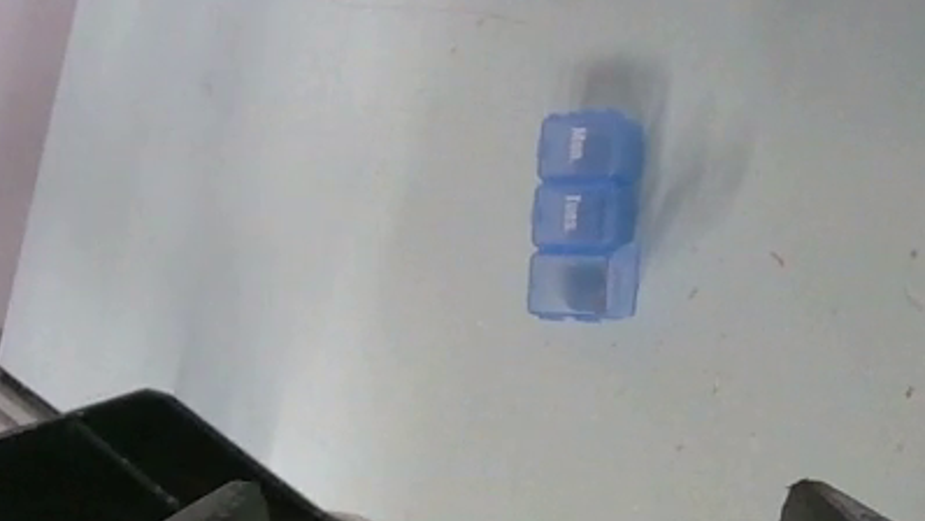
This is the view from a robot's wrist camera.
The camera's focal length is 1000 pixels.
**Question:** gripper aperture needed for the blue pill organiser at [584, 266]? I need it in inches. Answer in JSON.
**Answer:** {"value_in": 1.7}

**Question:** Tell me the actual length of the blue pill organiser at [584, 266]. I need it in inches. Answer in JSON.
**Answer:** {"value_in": 3.4}

